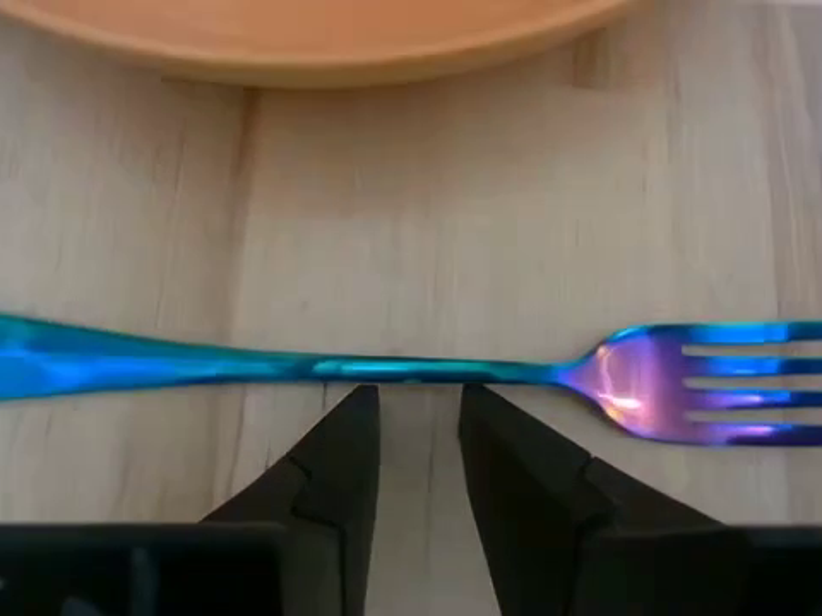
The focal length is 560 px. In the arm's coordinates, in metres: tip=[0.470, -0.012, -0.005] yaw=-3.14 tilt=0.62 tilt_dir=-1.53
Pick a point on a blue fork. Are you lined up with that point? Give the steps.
Blue fork: pixel (177, 363)
Spot straight below the gripper: (429, 408)
Error right in the picture ≈ -0.049 m
Error up in the picture ≈ 0.008 m
Picture right, in the arm's axes = (cos(yaw), sin(yaw)) = (cos(-3.14), sin(-3.14)) = (-1.000, -0.002)
Picture up, in the arm's axes = (-sin(yaw), cos(yaw)) = (0.002, -1.000)
Move = error right · picture right + error up · picture up = -0.049 · (-1.000, -0.002) + 0.008 · (0.002, -1.000) = (0.049, -0.008) m
Target = tip + move = (0.470, -0.012) + (0.049, -0.008) = (0.519, -0.020) m
Length of the move = √(0.049² + (-0.008)²) = 0.050 m
Lined up (within 0.02 m)? 0.050 ≥ 0.02, so no
